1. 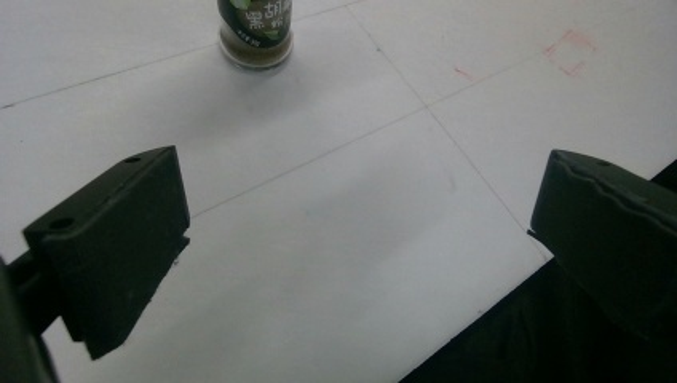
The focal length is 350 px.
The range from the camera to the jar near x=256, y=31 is 171 millimetres.
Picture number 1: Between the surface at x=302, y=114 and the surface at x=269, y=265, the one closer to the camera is the surface at x=269, y=265.
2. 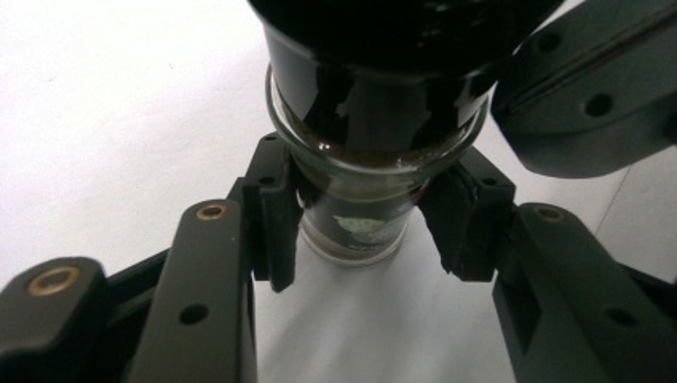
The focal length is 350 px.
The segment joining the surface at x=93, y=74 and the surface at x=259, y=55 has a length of 79 millimetres.
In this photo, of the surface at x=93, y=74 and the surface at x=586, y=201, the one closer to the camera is the surface at x=586, y=201.
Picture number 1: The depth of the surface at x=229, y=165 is 170 millimetres.
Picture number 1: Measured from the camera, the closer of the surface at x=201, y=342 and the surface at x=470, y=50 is the surface at x=201, y=342.
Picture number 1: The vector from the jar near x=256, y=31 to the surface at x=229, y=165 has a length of 68 millimetres.
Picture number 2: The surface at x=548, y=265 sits 41 millimetres from the camera.
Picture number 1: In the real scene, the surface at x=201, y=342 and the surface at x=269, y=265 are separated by 39 millimetres, point to point.
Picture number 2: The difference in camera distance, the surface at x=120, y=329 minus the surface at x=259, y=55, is -128 millimetres.
